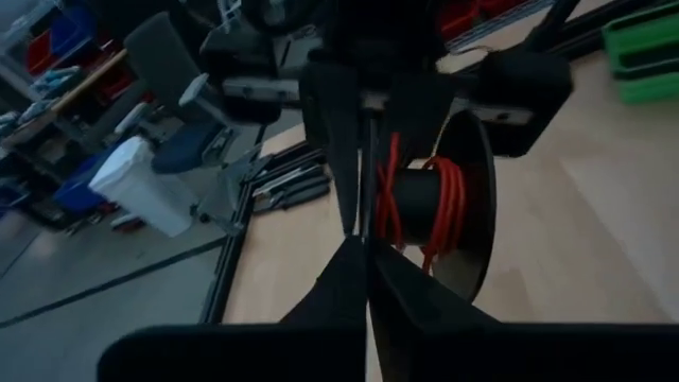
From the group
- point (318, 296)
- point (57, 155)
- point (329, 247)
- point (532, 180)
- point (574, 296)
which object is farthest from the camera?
point (57, 155)

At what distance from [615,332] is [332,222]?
18.76 inches

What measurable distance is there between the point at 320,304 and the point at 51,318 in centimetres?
335.5

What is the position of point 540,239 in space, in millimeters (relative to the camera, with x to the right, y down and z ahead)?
(198, 45, 340)

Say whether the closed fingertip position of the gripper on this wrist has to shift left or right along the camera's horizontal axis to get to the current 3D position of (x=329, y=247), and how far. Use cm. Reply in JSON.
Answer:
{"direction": "left", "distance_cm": 2.7}

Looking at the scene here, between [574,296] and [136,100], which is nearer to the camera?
[574,296]

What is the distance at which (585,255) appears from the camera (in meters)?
0.310

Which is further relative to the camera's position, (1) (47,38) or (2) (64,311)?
(1) (47,38)

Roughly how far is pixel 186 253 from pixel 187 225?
24.8cm

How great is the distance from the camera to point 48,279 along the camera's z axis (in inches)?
118.32

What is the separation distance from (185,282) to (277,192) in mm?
1642

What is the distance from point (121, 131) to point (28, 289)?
2239 millimetres

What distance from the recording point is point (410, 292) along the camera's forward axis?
0.230 ft

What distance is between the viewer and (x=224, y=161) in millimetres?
2225

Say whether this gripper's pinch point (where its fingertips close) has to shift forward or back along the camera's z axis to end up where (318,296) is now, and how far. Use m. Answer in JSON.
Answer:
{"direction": "back", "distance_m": 0.042}

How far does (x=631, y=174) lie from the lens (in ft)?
1.102

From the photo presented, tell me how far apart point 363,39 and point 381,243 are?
11.9cm

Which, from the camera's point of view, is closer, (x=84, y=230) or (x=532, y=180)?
(x=532, y=180)

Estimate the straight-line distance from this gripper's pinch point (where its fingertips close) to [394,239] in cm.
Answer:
1.4

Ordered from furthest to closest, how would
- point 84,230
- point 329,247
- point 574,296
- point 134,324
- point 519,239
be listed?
point 84,230
point 134,324
point 329,247
point 519,239
point 574,296

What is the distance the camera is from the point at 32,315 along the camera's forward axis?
2.701 m

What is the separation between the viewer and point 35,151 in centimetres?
297.2

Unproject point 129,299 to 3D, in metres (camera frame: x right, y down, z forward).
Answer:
(-1.337, 0.668, 2.147)

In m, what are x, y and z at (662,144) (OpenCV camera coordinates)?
(0.322, -0.049, 0.341)

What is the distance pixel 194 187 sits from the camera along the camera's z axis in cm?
270.8

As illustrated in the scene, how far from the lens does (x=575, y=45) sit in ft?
1.571

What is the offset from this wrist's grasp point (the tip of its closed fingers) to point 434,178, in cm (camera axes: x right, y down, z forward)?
(2.3, -2.5, 1.5)
